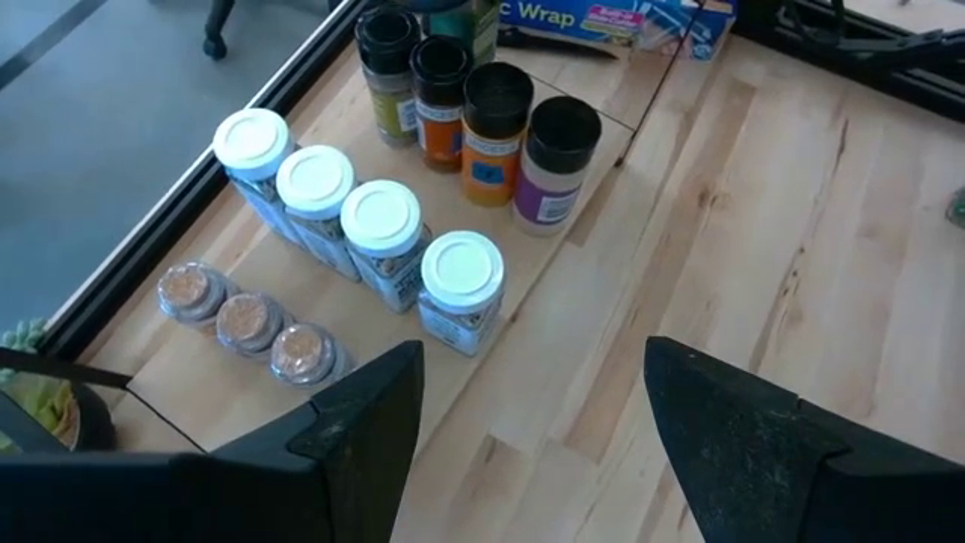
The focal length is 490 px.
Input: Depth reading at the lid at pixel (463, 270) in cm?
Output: Approximately 26.5 cm.
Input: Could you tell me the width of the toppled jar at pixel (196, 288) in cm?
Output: Approximately 3.9 cm.
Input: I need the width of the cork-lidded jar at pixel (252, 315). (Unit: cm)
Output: Approximately 3.8 cm.
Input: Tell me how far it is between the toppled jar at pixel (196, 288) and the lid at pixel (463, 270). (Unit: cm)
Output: Approximately 17.5 cm.
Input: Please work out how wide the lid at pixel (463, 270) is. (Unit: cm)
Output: Approximately 4.4 cm.
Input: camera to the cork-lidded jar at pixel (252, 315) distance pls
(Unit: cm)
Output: Approximately 30.0 cm.
